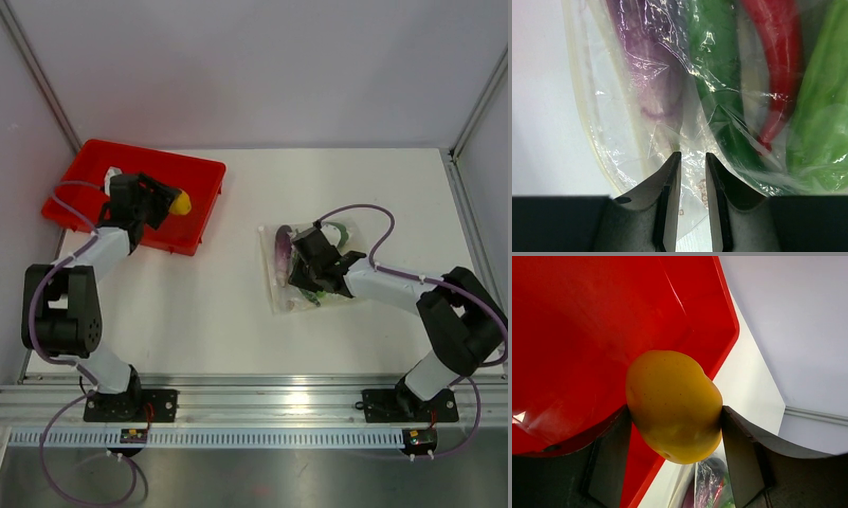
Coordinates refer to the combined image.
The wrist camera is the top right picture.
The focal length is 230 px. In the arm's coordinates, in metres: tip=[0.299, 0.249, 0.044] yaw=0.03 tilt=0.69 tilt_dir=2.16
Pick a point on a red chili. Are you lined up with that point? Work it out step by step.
Red chili: at (774, 56)
Spot straight below the gripper: (705, 145)
Error right in the picture ~ 0.045 m
Error up in the picture ~ 0.064 m
Picture right, in the arm's axes = (cos(yaw), sin(yaw)) = (cos(0.03), sin(0.03)) = (1.000, 0.030)
Picture up, in the arm's axes = (-sin(yaw), cos(yaw)) = (-0.030, 1.000)
Move = error right * picture right + error up * picture up = 0.045 * (1.000, 0.030) + 0.064 * (-0.030, 1.000) = (0.043, 0.065) m
Goal = tip + move = (0.299, 0.249) + (0.043, 0.065) = (0.342, 0.314) m
Length of the move = sqrt(0.043**2 + 0.065**2) = 0.078 m
Lined up (within 0.02 m)? 0.078 >= 0.02, so no
